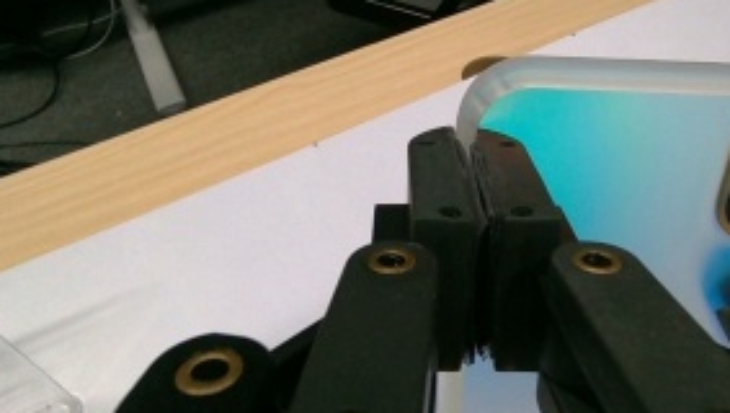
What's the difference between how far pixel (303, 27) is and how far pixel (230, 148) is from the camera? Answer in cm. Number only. 117.4
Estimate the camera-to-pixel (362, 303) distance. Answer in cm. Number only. 6.8
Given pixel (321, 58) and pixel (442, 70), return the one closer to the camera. pixel (442, 70)
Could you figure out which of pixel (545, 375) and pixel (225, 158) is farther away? pixel (225, 158)
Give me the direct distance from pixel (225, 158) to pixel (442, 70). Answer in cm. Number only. 16.4
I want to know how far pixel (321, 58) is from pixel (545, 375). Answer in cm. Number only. 143.4
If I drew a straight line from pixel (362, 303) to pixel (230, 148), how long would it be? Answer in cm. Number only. 32.0
